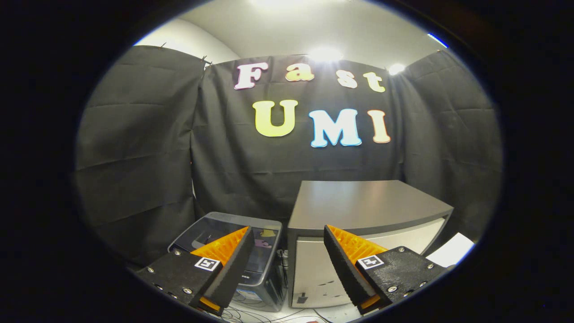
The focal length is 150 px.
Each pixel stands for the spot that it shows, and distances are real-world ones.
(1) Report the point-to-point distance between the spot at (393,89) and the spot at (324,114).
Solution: 78.7 centimeters.
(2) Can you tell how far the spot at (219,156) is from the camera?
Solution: 92.1 centimeters.
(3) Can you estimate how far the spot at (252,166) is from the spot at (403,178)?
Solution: 114.9 centimeters.
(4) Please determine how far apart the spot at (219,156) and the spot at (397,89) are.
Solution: 161.4 centimeters.
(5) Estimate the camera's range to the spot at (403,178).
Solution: 91.2 centimeters.
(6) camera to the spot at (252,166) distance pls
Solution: 96.4 centimeters.
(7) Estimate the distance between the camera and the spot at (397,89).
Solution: 87.6 centimeters.
